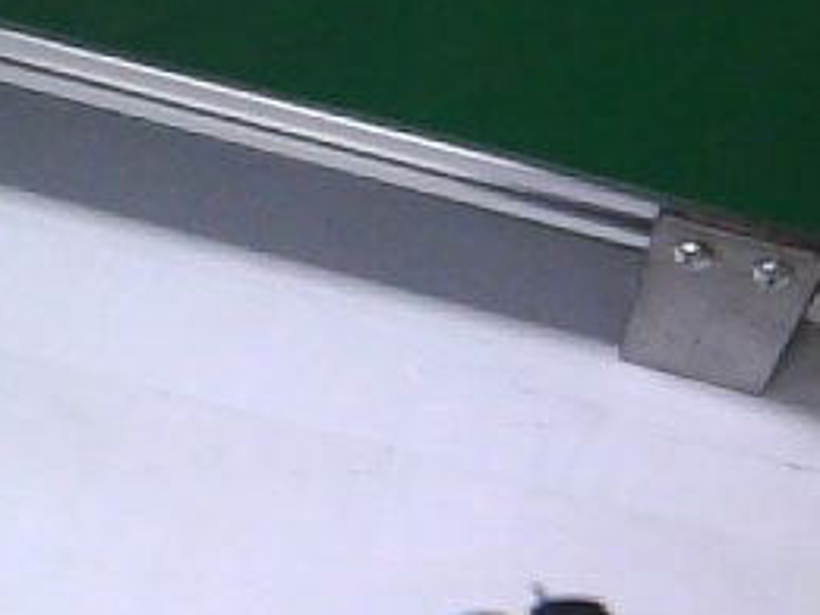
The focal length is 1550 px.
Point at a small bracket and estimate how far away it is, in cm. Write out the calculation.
Location: (723, 298)
Edge pixels: (641, 283), (796, 325)
Size in pixels = √((796 − 641)² + (325 − 283)²) = 161 px
Real size ≈ 3.3 cm
Depth = focal length × real size ÷ size in pixels = 1550 × 3.3 ÷ 161 = 31.8 cm
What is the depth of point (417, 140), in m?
0.30
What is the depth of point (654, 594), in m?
0.33
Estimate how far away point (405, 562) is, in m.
0.34
